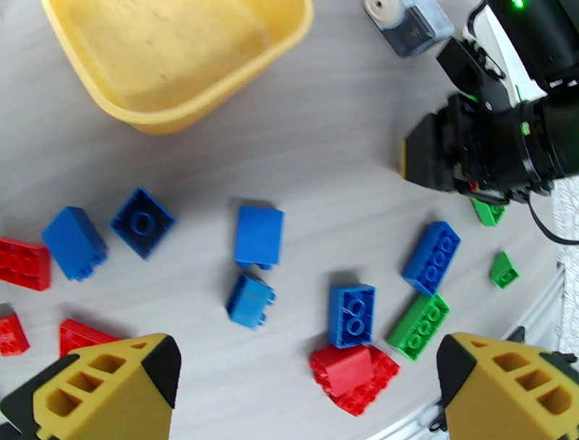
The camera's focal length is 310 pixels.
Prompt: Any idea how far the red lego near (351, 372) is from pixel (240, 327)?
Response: 3.7 inches

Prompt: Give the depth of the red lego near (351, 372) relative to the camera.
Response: 8.3 inches

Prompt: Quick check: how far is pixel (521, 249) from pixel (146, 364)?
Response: 18.4 inches

